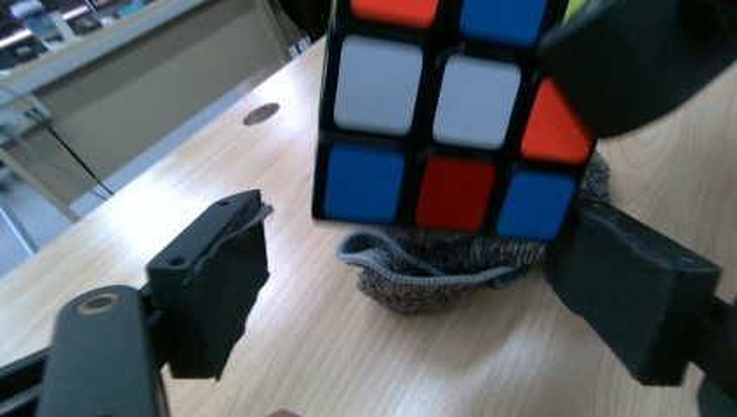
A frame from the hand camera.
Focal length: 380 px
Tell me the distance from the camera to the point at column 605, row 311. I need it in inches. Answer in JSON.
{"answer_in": 3.1}
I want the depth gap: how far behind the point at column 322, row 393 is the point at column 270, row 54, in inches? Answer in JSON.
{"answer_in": 63.1}
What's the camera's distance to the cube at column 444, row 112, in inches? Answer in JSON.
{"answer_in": 3.5}
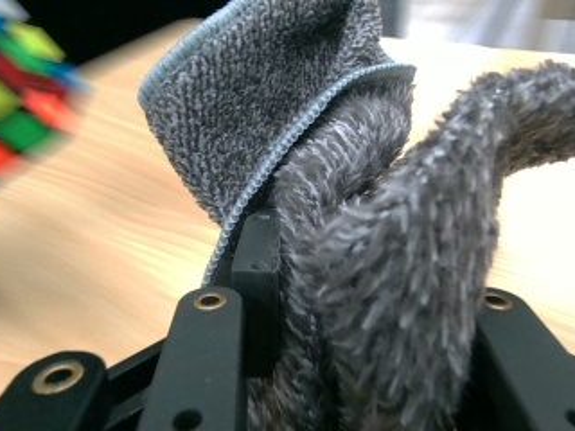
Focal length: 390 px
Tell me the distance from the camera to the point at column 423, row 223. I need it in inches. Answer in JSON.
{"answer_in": 2.4}
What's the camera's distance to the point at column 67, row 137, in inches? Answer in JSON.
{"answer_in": 15.8}
